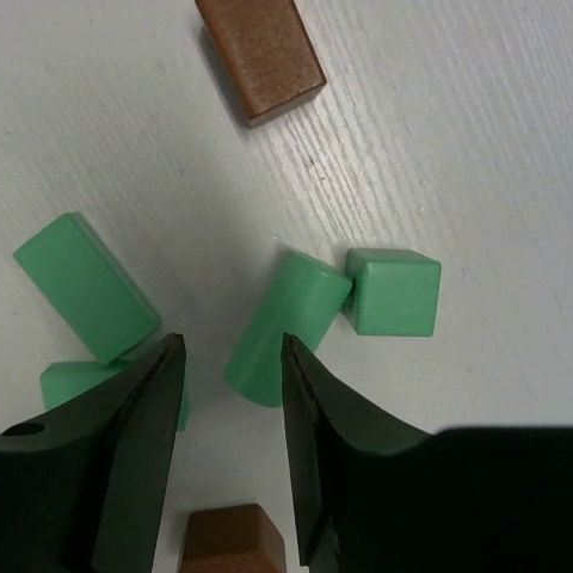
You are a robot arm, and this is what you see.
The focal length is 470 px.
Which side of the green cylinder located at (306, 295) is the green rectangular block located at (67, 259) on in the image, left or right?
Left.
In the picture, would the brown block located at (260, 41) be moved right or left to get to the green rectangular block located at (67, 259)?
Left.
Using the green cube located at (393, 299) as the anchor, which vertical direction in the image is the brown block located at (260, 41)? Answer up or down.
Up.
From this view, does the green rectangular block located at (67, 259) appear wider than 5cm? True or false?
False.
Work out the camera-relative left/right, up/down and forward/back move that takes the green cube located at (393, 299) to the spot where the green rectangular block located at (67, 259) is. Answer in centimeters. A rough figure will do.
Left: 13cm, up: 2cm, forward: 1cm.
